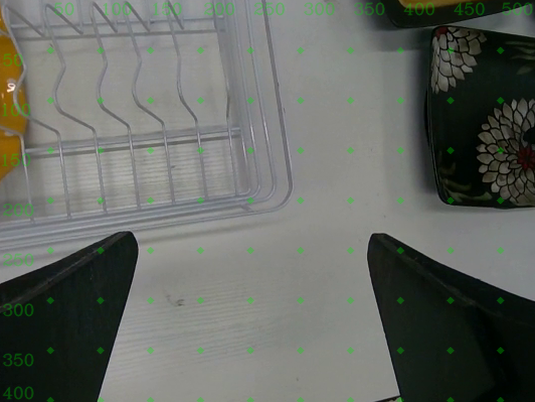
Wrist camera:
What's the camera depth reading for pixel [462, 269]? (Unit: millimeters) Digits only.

448

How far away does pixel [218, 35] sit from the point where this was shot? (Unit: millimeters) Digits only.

397

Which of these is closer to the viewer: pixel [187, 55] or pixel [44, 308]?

pixel [44, 308]

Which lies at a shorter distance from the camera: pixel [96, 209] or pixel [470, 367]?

pixel [470, 367]

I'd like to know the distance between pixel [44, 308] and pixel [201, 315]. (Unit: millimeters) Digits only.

305

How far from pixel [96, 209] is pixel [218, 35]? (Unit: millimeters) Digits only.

210

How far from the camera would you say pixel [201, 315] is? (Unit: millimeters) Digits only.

382

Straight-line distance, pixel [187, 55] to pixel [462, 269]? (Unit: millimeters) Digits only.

382

